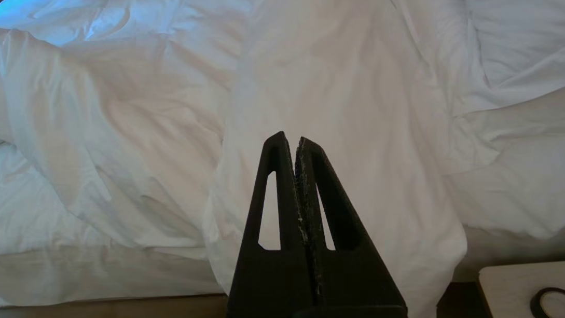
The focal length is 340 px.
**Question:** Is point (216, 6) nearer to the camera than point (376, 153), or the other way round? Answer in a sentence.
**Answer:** That would be point (376, 153).

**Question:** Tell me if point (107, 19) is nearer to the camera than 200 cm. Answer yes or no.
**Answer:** yes

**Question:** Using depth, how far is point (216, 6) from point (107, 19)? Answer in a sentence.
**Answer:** That's roughly 39.0 cm.

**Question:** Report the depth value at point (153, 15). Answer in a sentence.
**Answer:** It's about 99.9 cm away.

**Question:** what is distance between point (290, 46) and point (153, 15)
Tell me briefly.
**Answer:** About 61.0 cm, straight-line.

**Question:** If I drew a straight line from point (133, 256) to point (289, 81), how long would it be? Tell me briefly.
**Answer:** About 44.3 cm apart.

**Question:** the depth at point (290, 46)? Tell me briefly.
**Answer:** Around 60.6 cm.

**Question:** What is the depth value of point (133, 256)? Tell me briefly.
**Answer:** Somewhere near 63.4 cm.

